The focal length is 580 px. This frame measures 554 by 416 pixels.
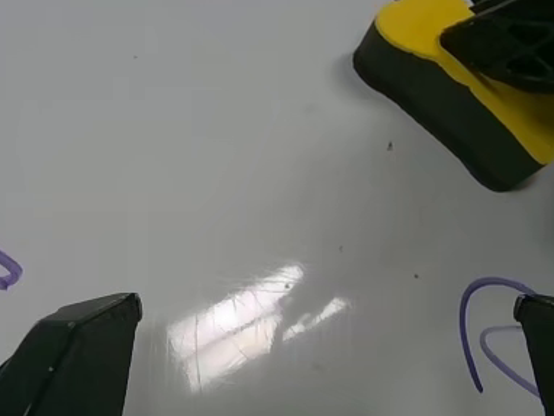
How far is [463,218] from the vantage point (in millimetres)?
178

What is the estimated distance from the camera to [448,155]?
0.190m

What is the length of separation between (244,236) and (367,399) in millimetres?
52

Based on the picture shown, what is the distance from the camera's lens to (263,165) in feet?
0.534

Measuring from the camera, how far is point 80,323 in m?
0.078

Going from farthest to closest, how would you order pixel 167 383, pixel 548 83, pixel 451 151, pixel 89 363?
pixel 451 151, pixel 548 83, pixel 167 383, pixel 89 363

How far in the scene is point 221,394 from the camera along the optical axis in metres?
0.127

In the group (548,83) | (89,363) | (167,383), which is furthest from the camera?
(548,83)

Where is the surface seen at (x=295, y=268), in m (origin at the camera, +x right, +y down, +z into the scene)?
(0.005, 0.016, 0.149)

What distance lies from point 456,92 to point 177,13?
87mm

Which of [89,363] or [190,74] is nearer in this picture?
[89,363]

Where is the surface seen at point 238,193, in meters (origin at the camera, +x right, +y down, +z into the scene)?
(-0.010, -0.004, 0.155)

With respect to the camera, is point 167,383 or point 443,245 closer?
point 167,383

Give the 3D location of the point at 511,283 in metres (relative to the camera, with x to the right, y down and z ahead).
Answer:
(0.071, 0.023, 0.171)

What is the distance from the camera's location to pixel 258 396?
0.130m

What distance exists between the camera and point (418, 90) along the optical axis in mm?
180

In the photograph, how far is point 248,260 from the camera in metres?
0.146

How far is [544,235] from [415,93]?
6.4 centimetres

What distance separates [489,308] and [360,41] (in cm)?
10.0

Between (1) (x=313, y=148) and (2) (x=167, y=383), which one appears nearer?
(2) (x=167, y=383)

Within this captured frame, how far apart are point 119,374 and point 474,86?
131 millimetres

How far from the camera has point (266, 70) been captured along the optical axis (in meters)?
0.182

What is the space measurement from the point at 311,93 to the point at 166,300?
0.277 feet
